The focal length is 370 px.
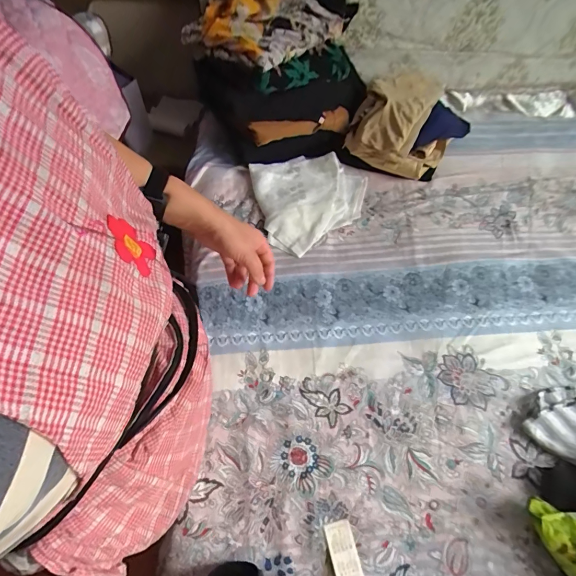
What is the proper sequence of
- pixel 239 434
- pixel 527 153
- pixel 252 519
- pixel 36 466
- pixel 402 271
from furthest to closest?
pixel 527 153, pixel 402 271, pixel 239 434, pixel 252 519, pixel 36 466

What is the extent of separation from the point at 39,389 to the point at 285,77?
826 mm

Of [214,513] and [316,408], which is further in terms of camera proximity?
[316,408]

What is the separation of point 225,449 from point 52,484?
0.467m

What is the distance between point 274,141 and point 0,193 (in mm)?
774

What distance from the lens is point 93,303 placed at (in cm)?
22.0

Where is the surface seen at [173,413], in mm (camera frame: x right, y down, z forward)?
(-107, 117, 349)

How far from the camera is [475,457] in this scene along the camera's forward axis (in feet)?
2.042

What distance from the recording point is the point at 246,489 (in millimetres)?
607

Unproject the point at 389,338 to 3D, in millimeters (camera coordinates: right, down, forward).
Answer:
(200, 100, 737)

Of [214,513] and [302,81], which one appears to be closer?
[214,513]

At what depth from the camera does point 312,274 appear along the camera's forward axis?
0.800 metres

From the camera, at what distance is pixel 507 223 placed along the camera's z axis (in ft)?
2.795

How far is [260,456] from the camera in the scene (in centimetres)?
63.1

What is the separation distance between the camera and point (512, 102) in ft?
3.361

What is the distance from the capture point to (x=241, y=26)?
31.25 inches

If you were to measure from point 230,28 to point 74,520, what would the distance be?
0.887 meters

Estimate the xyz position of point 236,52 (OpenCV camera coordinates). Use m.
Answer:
(-0.108, -0.492, 0.779)

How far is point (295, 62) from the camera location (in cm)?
82.2

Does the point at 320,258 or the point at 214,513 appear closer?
the point at 214,513

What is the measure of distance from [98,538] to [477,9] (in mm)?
1230

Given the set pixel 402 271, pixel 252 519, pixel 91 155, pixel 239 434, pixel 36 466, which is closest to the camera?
pixel 36 466

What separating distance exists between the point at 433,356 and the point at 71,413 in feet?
2.132
